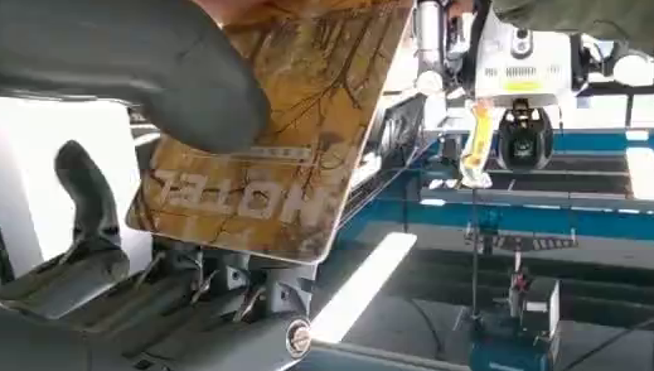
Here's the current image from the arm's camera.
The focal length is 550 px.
how far is it the point at (536, 94) to the point at (426, 318)
Answer in feet. Answer in a sentence.

Between the point at (536, 94) and the point at (426, 318), the distance is 5.3 feet.

Q: distance between the point at (468, 48) and the point at (508, 61)? Answer in feet. Answer in a sentence.

The straight-line distance between the point at (468, 48) and the point at (508, 61) is 0.6 feet.

what depth is the point at (507, 345) at
Answer in feet. Answer in a sentence.

Seen from the camera, the point at (507, 345) lies at a depth of 7.0 feet.

From the camera, how far is the point at (492, 312)? Answer in feet. Use a full sentence.

The camera's distance to the point at (492, 312) comes out to 7.3 feet.

Which has the lower depth value, the point at (508, 61) or the point at (426, 318)? Answer in a sentence.

Between the point at (508, 61) and the point at (426, 318), the one more in the foreground is the point at (508, 61).

Along the viewing direction, how far away is the point at (66, 124)? Answer in feet. Answer in a sentence.

The camera sees the point at (66, 124) at a depth of 10.4 feet.

At what distance from the camera does the point at (536, 94) appear? Answer in feet. Answer in a sentence.

From the lens, the point at (536, 94) is about 6.2 feet away.

Say how far the point at (66, 124) is from the point at (492, 312). Answer in feet. Answer in a sentence.

The vector from the point at (66, 124) to the point at (492, 312) has a length of 8.5 feet.

